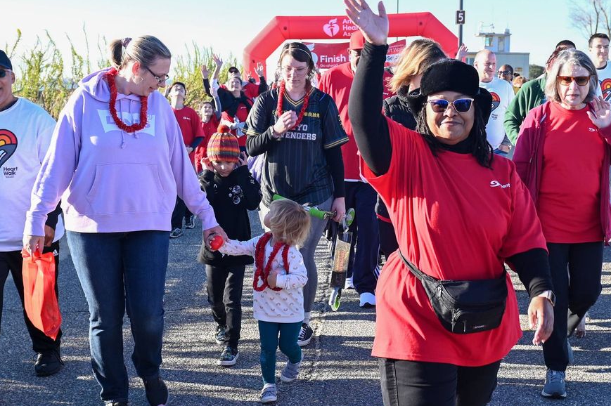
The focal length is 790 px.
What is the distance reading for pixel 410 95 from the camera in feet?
10.0

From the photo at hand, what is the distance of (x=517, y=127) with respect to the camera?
622 centimetres

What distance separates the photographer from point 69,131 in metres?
4.04

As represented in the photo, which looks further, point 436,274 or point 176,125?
point 176,125

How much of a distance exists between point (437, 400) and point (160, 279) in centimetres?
194

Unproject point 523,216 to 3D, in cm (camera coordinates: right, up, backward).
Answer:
(82, -5, -297)

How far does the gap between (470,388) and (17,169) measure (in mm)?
2923

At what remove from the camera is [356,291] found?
7194 millimetres

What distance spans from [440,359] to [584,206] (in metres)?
2.20

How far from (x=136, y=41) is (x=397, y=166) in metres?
1.82

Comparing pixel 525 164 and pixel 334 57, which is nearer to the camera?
pixel 525 164

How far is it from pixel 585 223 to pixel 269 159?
6.92 feet

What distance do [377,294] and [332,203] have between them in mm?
2567

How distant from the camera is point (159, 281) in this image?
422 cm

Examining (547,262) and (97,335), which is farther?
(97,335)

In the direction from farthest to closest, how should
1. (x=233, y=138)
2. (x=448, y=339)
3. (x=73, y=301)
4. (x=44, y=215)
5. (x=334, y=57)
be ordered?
(x=334, y=57) > (x=73, y=301) > (x=233, y=138) > (x=44, y=215) > (x=448, y=339)

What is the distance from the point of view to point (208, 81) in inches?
567

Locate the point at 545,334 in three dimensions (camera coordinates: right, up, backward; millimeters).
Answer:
(856, -470, -2800)

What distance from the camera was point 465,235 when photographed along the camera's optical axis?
2.84m

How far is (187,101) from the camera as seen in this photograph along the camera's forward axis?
21.6 meters

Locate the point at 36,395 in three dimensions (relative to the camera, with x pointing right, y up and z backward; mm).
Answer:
(-1571, -1125, -4638)

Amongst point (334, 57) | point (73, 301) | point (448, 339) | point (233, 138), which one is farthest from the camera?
point (334, 57)

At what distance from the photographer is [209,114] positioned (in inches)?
480
